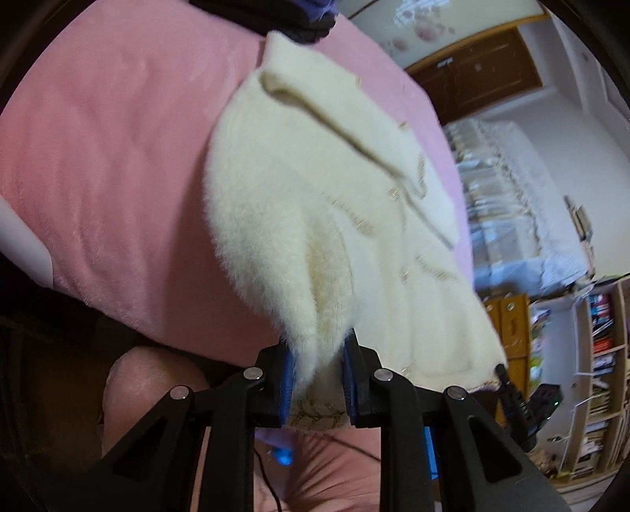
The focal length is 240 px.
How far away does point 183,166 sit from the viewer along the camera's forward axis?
6.41 inches

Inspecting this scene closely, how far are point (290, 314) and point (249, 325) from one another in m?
0.105

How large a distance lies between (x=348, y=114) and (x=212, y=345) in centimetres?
35.1

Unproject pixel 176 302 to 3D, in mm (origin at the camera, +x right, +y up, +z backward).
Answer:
(-102, -27, -157)

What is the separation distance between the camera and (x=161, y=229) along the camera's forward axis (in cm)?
14.6

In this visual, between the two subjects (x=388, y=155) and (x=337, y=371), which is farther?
(x=388, y=155)

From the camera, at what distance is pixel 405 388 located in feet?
0.222

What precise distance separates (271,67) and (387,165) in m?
0.238

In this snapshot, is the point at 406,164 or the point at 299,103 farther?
the point at 406,164

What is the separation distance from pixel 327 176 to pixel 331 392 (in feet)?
0.756

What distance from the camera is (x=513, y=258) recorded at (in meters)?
0.972

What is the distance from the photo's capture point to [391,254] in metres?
0.295

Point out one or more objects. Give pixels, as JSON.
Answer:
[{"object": "fluffy cream cardigan", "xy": [315, 196]}, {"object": "pink bed", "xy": [117, 157]}]

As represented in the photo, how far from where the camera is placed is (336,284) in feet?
0.349

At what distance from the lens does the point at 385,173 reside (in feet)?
1.183

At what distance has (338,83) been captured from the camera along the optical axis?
0.326m

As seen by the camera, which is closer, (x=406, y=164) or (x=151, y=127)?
(x=151, y=127)

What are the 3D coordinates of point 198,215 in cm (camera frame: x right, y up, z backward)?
(-8.8, 3.9, -16.8)
